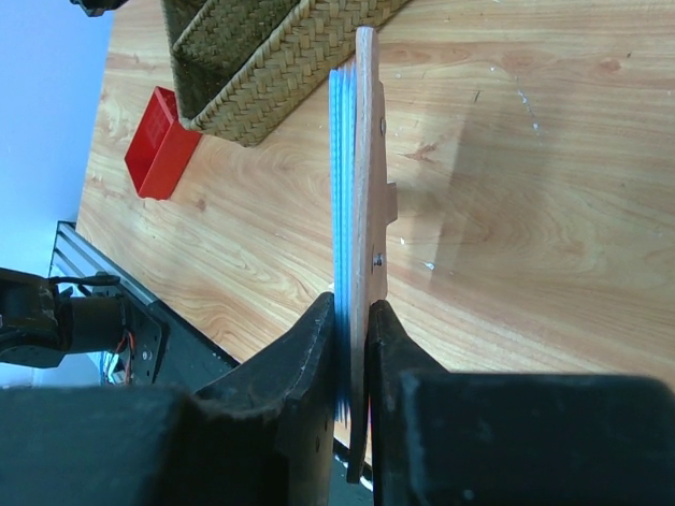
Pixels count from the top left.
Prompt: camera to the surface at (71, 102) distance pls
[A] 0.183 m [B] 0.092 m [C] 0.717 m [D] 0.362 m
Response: C

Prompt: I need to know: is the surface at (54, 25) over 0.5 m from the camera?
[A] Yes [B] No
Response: A

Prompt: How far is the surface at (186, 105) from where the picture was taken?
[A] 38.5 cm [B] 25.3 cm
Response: A

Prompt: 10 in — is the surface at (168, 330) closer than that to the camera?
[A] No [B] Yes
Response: A

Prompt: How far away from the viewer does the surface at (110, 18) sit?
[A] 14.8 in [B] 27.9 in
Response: B

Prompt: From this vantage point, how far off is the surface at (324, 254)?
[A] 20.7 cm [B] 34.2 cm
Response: B

